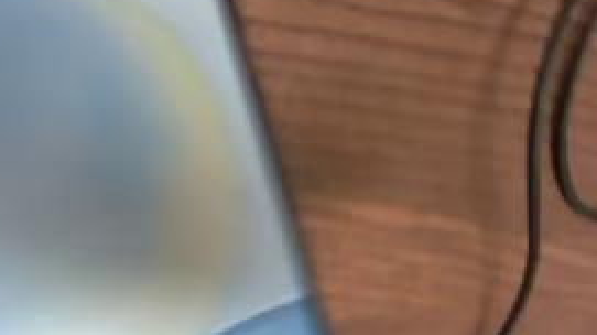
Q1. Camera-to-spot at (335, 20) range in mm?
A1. 239

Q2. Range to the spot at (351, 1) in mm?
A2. 239

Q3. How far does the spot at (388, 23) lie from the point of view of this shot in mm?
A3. 253

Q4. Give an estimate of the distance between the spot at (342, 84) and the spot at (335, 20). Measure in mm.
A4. 25

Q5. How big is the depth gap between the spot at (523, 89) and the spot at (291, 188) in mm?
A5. 47

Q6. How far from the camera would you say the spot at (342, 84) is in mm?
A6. 255

